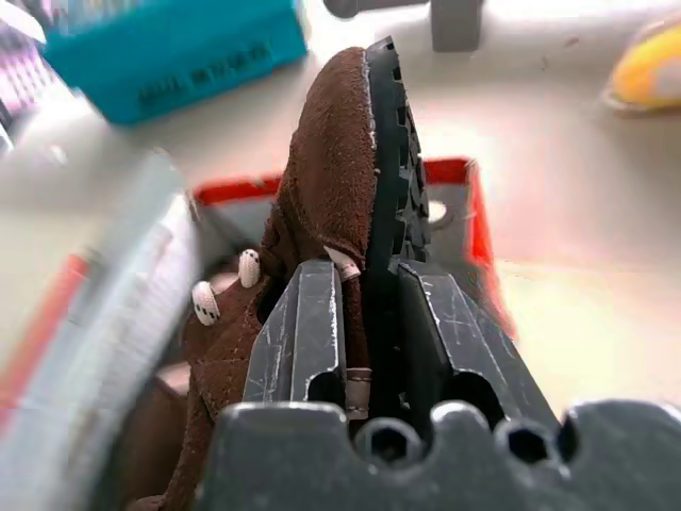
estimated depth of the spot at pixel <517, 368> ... 64 millimetres
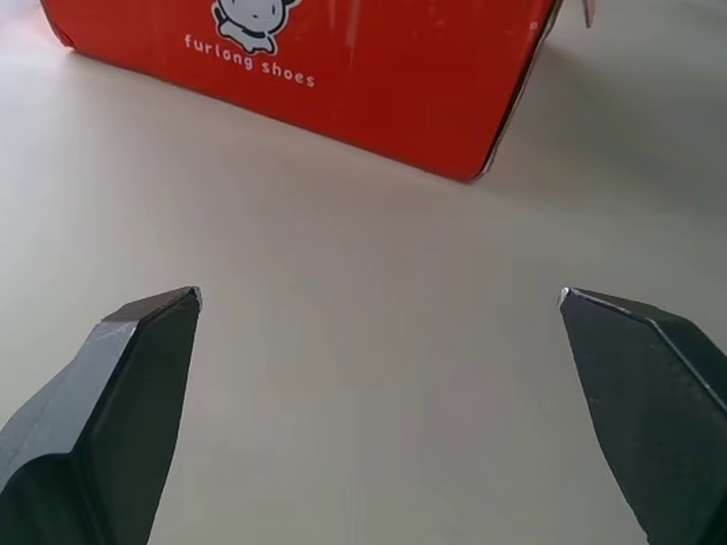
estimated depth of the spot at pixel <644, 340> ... 80 millimetres
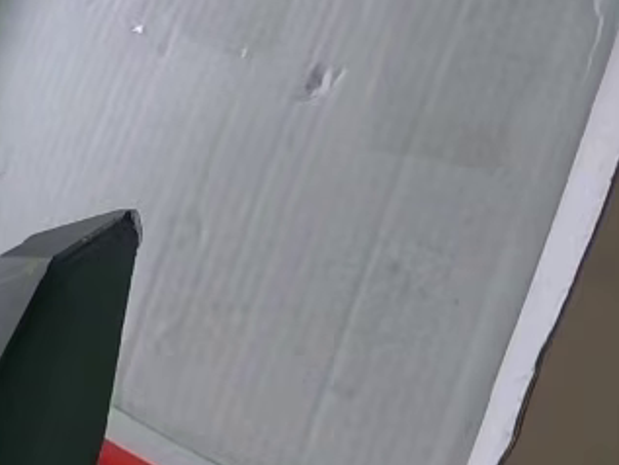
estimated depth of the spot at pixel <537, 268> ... 152 millimetres
